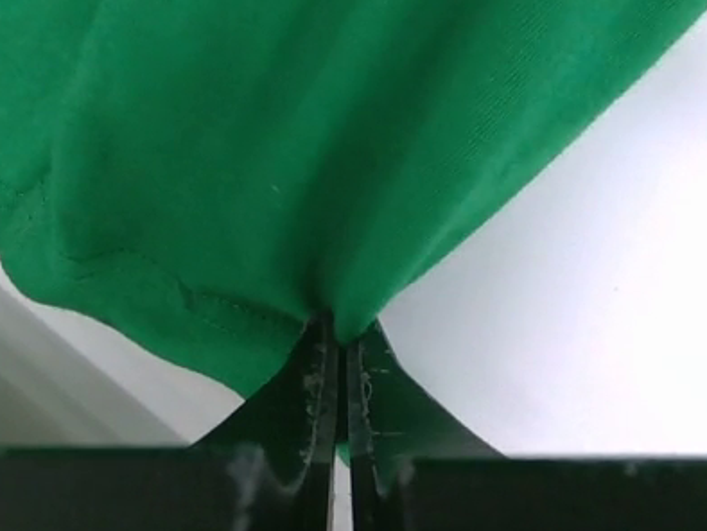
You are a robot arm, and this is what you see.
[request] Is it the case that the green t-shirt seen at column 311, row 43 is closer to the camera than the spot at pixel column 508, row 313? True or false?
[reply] true
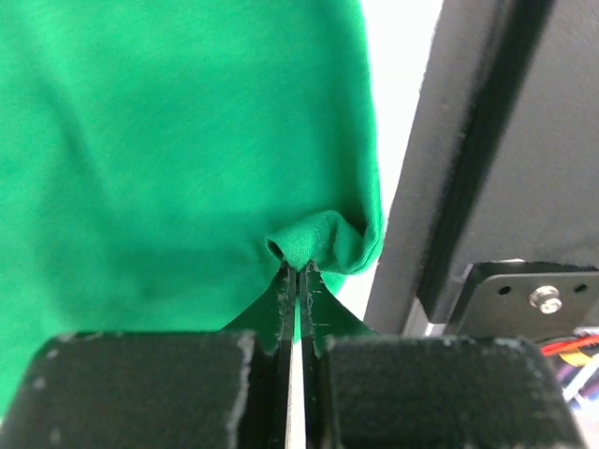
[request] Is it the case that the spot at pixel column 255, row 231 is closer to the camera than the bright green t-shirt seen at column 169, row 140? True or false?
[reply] false
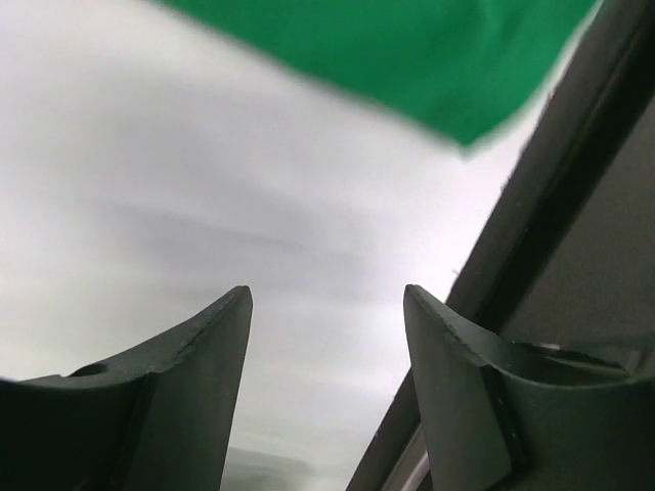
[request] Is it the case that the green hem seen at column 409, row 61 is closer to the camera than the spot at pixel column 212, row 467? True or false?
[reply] false
